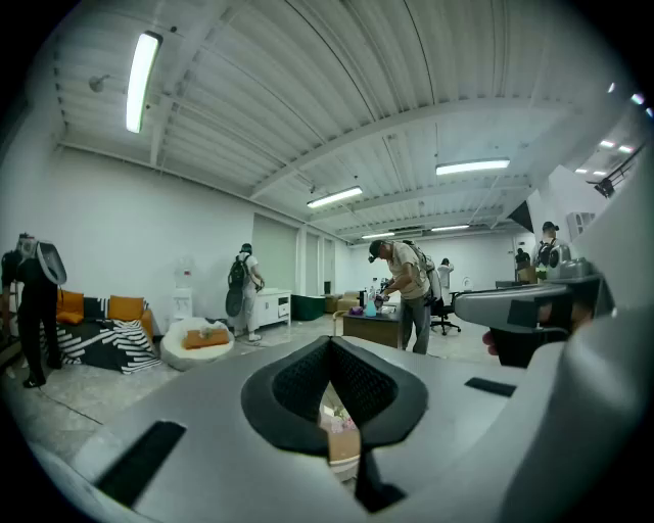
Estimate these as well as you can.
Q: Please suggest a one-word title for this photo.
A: Workspace
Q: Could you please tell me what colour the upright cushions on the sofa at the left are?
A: The upright cushions are orange.
Q: What is the distance between the camera and the backpack at column 238, row 273? Use m. Answer in JSON.
A: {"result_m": 2.25}
Q: Please report the distance between the lens and the person at column 405, row 291. Use m. Answer in JSON.
A: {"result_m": 1.50}
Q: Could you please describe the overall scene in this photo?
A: This is a wide, fisheye view of a large indoor space with white walls, a ribbed ceiling and long bright lights. Several people are standing around the room, some wearing backpacks, among furniture such as a sofa, a white cabinet and a desk. A grey device with a dark, textured gripper fills the foreground.
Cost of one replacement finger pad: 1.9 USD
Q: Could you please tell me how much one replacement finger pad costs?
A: 1.9 USD
